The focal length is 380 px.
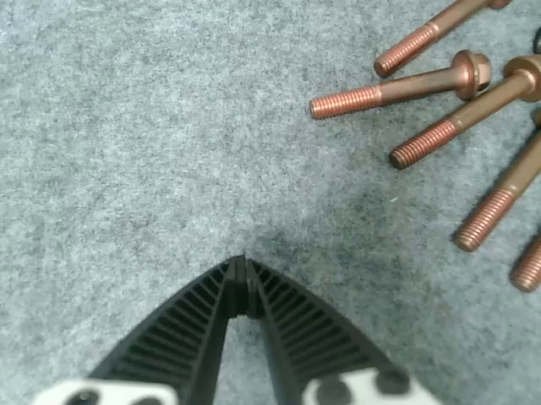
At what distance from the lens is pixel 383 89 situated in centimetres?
16.0

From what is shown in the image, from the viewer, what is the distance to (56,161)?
166mm

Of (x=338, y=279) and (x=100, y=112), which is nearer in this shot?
(x=338, y=279)

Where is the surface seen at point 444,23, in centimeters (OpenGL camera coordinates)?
(7.7, 7.9, -16.8)

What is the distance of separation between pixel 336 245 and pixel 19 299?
128 mm

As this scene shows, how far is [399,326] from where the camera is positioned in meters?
0.15

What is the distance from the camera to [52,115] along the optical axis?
0.17 metres

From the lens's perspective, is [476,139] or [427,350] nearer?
[427,350]

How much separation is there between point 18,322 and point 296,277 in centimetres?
11.1

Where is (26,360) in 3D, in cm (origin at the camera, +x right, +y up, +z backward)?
(-9.3, -6.1, -14.6)

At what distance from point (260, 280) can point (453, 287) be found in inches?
3.22

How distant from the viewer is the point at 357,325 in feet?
0.48

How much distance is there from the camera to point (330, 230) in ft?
0.51

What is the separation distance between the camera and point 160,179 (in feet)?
0.54

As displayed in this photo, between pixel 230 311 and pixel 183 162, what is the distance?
0.247 ft

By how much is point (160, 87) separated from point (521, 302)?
17.5 centimetres

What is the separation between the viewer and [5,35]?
0.599ft

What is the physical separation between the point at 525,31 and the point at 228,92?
0.464 feet

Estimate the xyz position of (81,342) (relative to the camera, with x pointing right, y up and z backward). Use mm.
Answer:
(-72, -54, -147)

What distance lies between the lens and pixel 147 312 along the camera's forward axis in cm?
14.9

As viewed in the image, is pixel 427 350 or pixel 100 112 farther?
pixel 100 112
